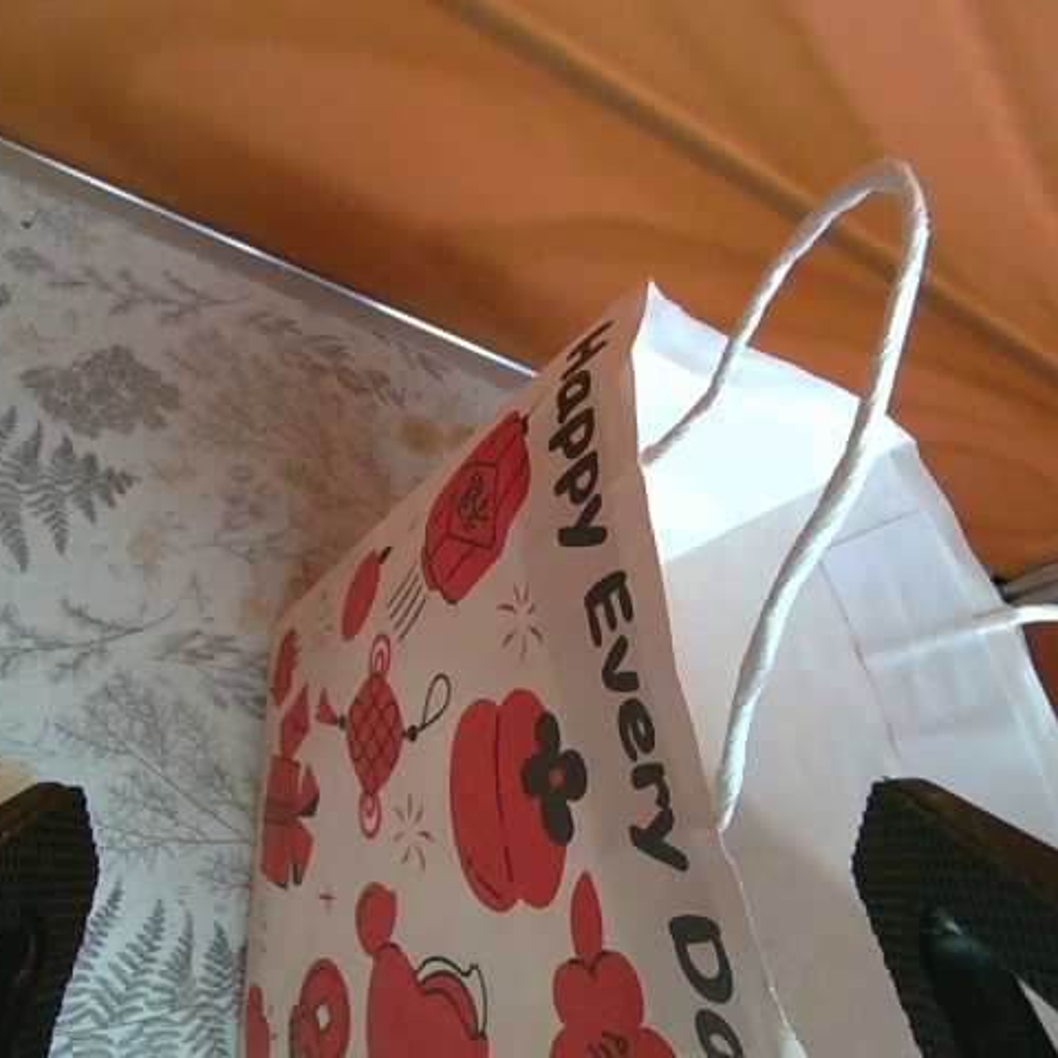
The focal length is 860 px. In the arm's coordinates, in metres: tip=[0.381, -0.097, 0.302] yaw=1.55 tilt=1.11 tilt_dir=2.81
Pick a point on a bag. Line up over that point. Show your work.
Bag: pixel (512, 860)
Going straight down, the gripper lands at: (48, 986)
Error right in the picture ≈ 0.075 m
Error up in the picture ≈ 0.021 m
Picture right, in the arm's axes = (cos(yaw), sin(yaw)) = (cos(1.55), sin(1.55)) = (0.021, 1.000)
Picture up, in the arm's axes = (-sin(yaw), cos(yaw)) = (-1.000, 0.021)
Move = error right * picture right + error up * picture up = 0.075 * (0.021, 1.000) + 0.021 * (-1.000, 0.021) = (-0.019, 0.075) m
New position = tip + move = (0.381, -0.097) + (-0.019, 0.075) = (0.362, -0.022) m
Distance to move = sqrt((-0.019)^2 + 0.075^2) = 0.077 m
Lined up before the move (within 0.02 m)? 0.077 >= 0.02, so no
